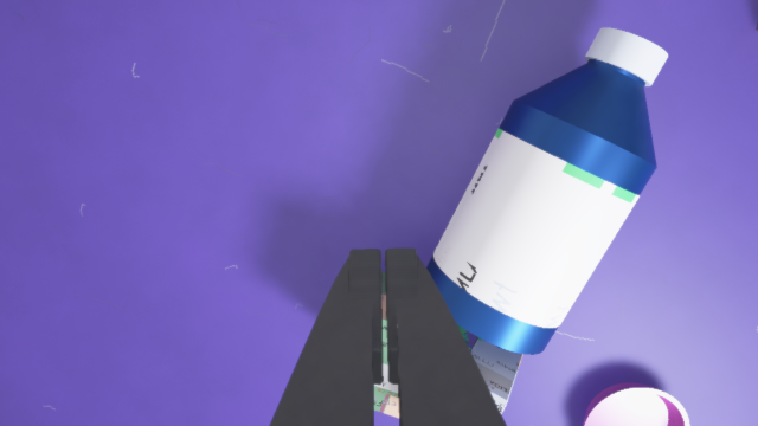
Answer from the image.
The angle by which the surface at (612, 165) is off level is 9 deg.
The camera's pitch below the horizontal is 75 deg.
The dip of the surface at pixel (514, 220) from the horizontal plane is 30 deg.
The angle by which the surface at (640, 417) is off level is 0 deg.
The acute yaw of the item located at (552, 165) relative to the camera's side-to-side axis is 65 deg.
